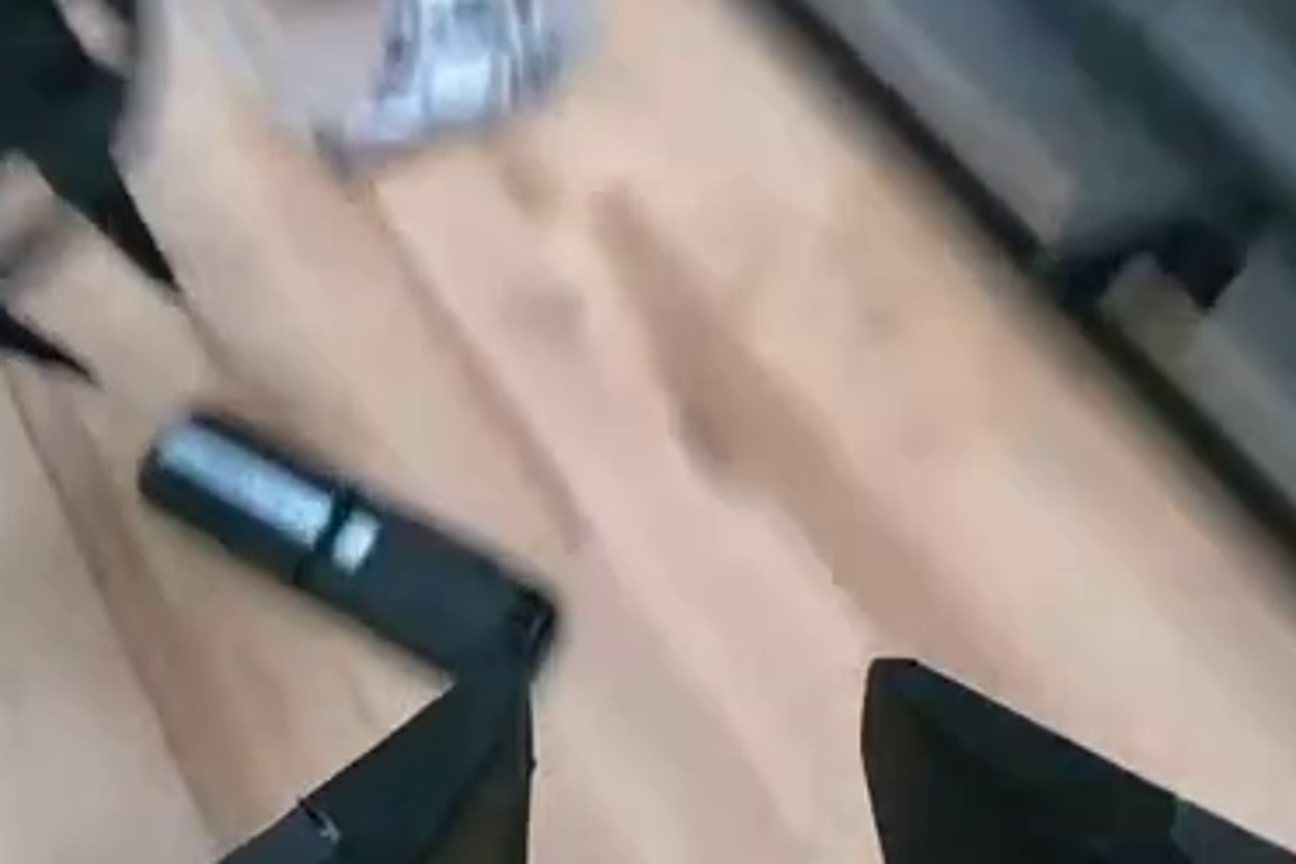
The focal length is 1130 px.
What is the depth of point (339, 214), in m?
0.437
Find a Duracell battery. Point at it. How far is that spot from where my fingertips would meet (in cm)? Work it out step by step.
Where the fingertips would meet: pixel (711, 711), depth ≈ 10.9 cm
Duracell battery: pixel (343, 545), depth ≈ 35.7 cm
Ahead = object depth − fingertip depth = 35.7 − 10.9 = 24.8 cm
Right of the fingertips ≈ -9.2 cm
Down from the fingertips ≈ -1.0 cm
Straight-line distance = √(ahead² + right² + down²) = √(24.8² + (-9.2)² + (-1.0)²) = 26.5 cm
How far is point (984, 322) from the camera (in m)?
0.420
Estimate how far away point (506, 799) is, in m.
0.085
